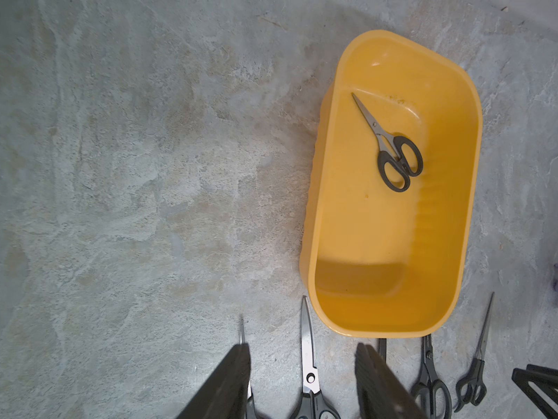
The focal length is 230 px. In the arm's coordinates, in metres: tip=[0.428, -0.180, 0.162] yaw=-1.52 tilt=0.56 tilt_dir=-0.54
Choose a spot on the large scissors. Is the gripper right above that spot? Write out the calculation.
Large scissors: at (400, 164)
Where the gripper would land: (257, 270)
Error right in the image ≈ 0.163 m
Error up in the image ≈ 0.106 m
Image right, in the arm's axes = (cos(yaw), sin(yaw)) = (cos(-1.52), sin(-1.52)) = (0.051, -0.999)
Image up, in the arm's axes = (-sin(yaw), cos(yaw)) = (0.999, 0.051)
Move = error right × image right + error up × image up = 0.163 × (0.051, -0.999) + 0.106 × (0.999, 0.051) = (0.114, -0.157) m
Target = tip + move = (0.428, -0.180) + (0.114, -0.157) = (0.542, -0.337) m
Length of the move = √(0.114² + (-0.157)²) = 0.194 m
Lined up (within 0.02 m)? 0.194 ≥ 0.02, so no
